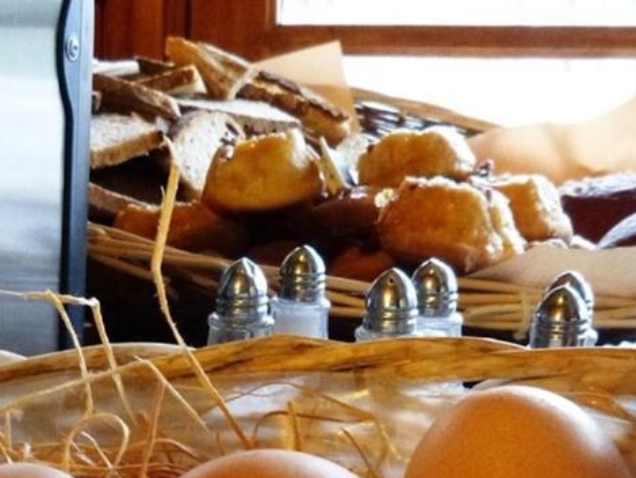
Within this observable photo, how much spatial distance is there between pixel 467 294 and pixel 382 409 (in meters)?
0.38

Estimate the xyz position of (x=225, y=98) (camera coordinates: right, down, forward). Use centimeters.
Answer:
(-10, -16, 110)

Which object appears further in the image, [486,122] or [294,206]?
[486,122]

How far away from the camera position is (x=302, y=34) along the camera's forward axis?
5.15 ft

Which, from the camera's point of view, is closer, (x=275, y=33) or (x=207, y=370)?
(x=207, y=370)

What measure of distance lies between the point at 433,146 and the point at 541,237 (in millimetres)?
120

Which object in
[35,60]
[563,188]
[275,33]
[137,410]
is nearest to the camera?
[137,410]

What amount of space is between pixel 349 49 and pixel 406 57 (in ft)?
0.30

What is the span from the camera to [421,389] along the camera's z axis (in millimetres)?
348

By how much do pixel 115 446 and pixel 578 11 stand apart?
4.28 feet

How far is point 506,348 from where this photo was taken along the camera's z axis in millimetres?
336

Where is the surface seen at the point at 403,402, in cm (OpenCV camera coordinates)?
(3, 6, 35)

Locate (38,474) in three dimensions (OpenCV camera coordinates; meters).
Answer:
(-0.08, 0.06, 0.27)

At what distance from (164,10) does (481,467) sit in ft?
4.60

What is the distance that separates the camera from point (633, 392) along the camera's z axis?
0.32m

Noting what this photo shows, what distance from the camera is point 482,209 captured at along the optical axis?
74 centimetres

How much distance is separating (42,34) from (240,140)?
1.16ft

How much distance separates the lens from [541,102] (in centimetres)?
154

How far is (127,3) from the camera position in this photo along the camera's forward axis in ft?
5.21

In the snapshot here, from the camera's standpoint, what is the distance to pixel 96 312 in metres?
0.31

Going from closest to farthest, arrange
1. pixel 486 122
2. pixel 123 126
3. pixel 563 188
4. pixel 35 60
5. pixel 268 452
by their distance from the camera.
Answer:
pixel 268 452, pixel 35 60, pixel 123 126, pixel 563 188, pixel 486 122

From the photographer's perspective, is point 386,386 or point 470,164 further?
point 470,164

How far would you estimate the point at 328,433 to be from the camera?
35 centimetres
